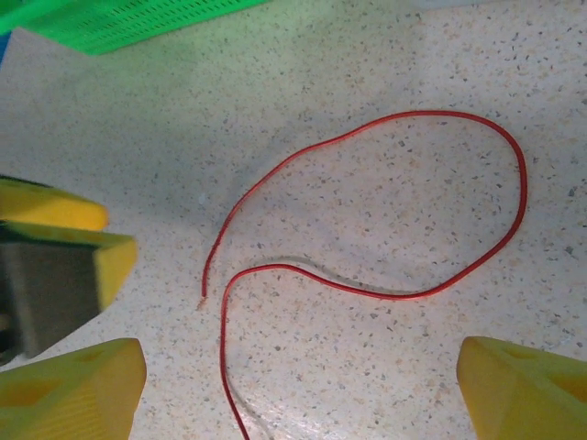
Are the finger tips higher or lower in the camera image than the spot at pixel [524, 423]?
higher
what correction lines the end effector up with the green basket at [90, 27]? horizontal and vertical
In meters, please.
left by 0.200 metres; up by 0.091 metres
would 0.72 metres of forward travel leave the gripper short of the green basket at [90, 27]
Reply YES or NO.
NO
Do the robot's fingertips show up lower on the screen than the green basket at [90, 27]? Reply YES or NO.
YES
